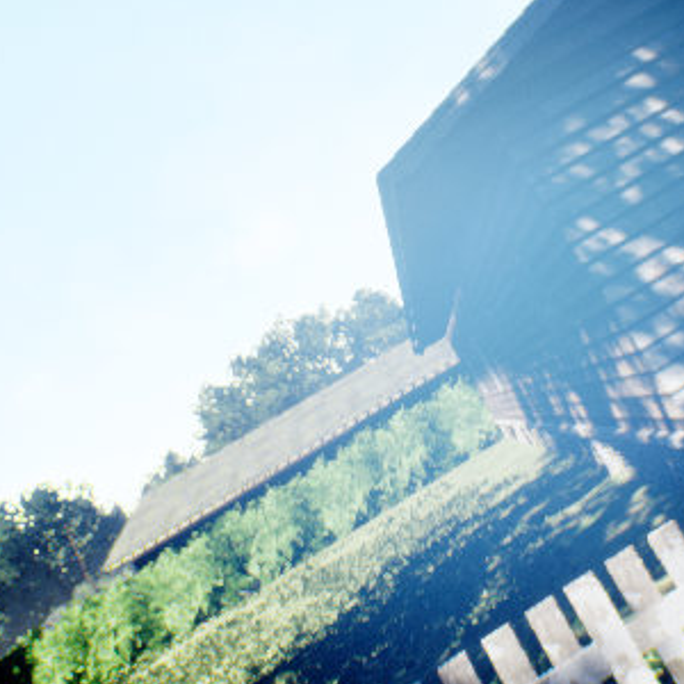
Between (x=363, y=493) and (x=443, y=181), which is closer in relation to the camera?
(x=443, y=181)

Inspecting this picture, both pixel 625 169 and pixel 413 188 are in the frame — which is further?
pixel 413 188

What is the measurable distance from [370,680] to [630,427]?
4.27 meters

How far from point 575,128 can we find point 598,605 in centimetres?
534

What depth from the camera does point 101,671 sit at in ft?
94.3

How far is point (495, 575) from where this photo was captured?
33.9 ft

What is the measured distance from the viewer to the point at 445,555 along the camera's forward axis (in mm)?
13189

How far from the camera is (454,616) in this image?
970cm

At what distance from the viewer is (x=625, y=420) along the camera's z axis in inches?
342

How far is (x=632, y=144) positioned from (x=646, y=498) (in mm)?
4660

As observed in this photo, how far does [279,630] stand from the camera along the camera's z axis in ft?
54.6

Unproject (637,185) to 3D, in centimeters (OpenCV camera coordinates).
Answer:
(291, -154, 677)

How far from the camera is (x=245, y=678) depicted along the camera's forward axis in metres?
13.5

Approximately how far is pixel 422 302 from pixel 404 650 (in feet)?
25.3

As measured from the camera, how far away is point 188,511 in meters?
31.8

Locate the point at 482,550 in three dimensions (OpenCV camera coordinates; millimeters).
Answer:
(2253, 3153, 11896)

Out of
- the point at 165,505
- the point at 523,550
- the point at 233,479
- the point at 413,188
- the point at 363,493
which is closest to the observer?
the point at 413,188

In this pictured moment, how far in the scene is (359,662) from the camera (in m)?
10.2

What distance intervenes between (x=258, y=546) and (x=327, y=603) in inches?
531

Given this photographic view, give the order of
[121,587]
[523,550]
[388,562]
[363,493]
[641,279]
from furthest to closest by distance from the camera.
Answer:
1. [121,587]
2. [363,493]
3. [388,562]
4. [523,550]
5. [641,279]

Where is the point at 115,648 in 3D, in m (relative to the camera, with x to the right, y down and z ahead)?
(-8.11, 10.89, 29.82)

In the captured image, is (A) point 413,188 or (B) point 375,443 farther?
(B) point 375,443

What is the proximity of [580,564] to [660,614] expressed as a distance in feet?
19.9
